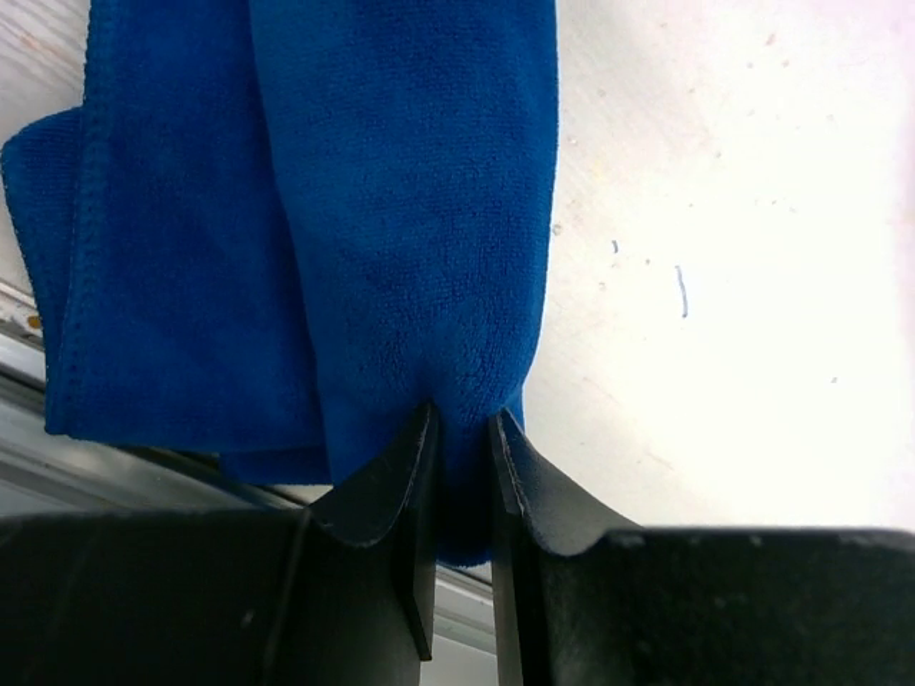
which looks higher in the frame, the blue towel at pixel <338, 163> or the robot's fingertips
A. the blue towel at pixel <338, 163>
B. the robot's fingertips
A.
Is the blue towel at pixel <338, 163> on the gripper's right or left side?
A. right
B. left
B.
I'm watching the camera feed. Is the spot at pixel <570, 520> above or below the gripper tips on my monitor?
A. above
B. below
B.
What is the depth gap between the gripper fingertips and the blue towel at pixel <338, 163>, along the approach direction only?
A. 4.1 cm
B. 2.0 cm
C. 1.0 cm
A.
